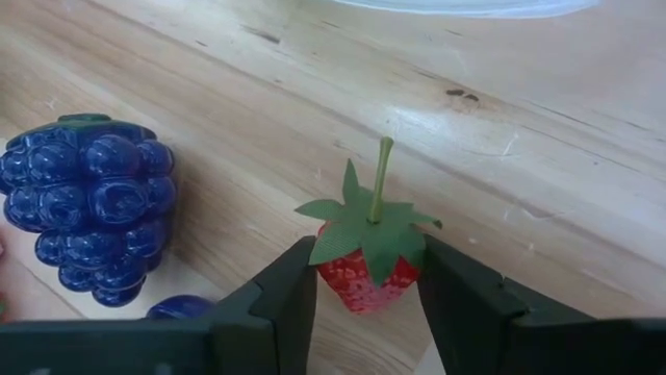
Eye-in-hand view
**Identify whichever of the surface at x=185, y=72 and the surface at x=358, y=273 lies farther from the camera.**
The surface at x=185, y=72

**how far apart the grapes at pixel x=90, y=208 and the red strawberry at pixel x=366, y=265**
0.082 m

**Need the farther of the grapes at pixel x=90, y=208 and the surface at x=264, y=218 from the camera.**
The surface at x=264, y=218

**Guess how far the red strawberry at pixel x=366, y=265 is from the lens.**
0.091 m

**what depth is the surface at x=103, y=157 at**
0.100 m

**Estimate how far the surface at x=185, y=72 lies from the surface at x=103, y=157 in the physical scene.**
0.057 m

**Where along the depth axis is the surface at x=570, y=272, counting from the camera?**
0.102 m

